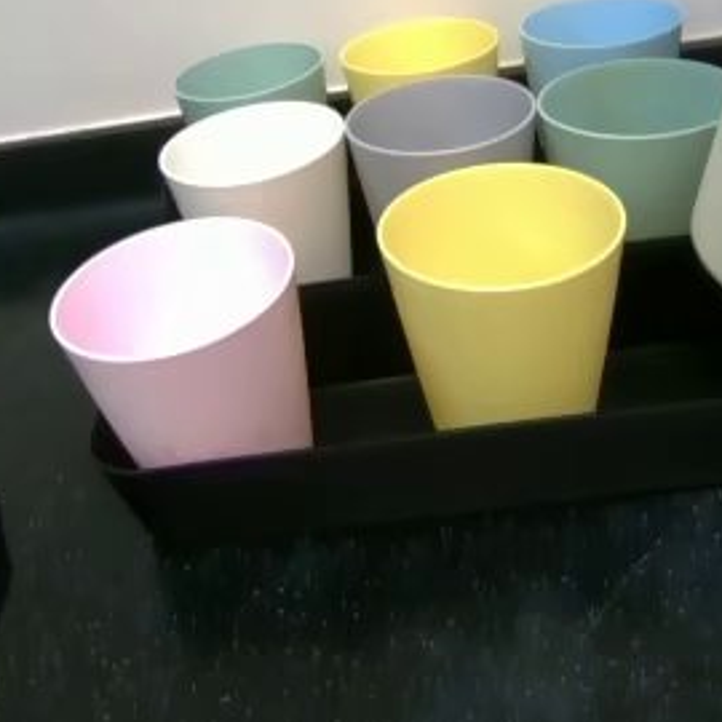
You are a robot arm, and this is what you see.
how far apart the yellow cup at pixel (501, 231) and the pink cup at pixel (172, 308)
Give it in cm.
12 centimetres

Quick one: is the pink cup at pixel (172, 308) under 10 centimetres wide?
yes

